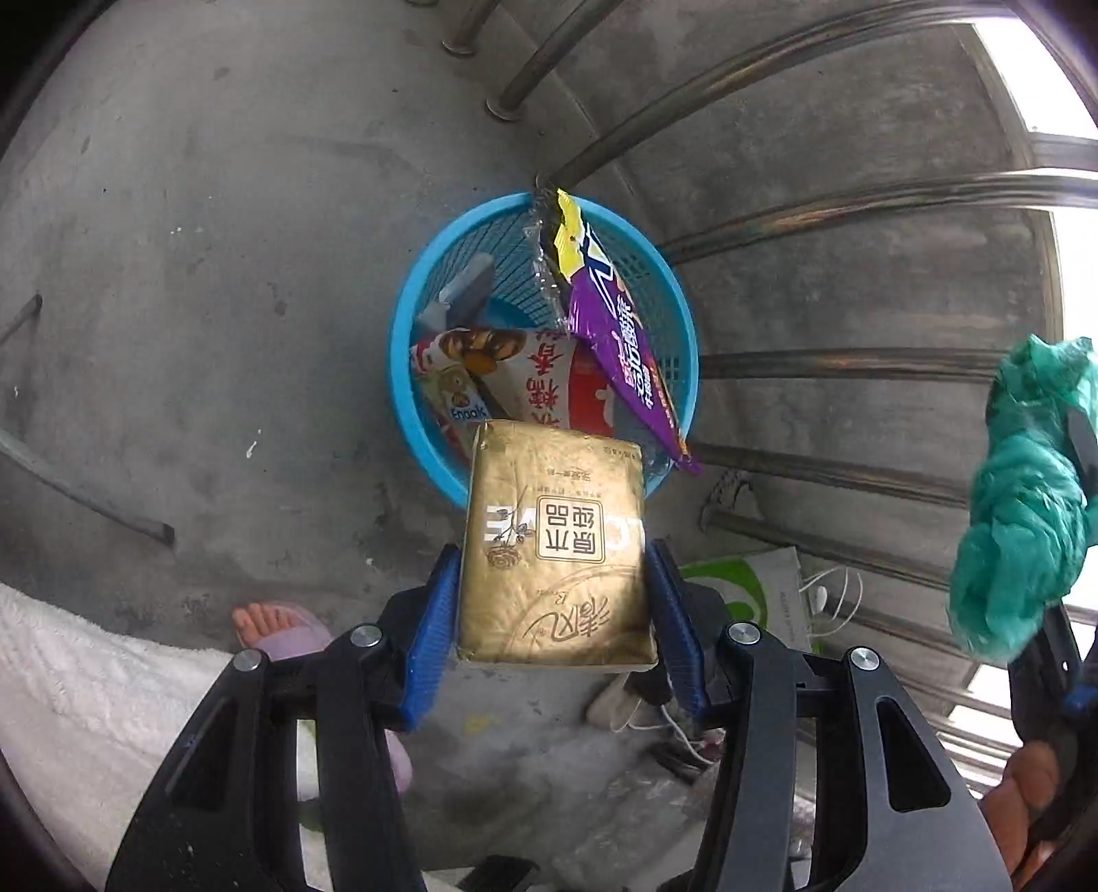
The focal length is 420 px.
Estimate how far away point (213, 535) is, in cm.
34.2
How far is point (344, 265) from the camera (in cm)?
38.4
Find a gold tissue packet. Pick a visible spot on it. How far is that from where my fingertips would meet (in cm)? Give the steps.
Where the fingertips would meet: at (557, 562), depth ≈ 13.1 cm
Gold tissue packet: at (554, 543), depth ≈ 11.2 cm
Ahead = object depth - fingertip depth = 11.2 - 13.1 = -1.9 cm
Right of the fingertips ≈ -0.1 cm
Down from the fingertips ≈ -1.0 cm
Total distance = √(ahead² + right² + down²) = √((-1.9)² + (-0.1)² + (-1.0)²) = 2.1 cm
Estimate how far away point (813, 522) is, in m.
0.633
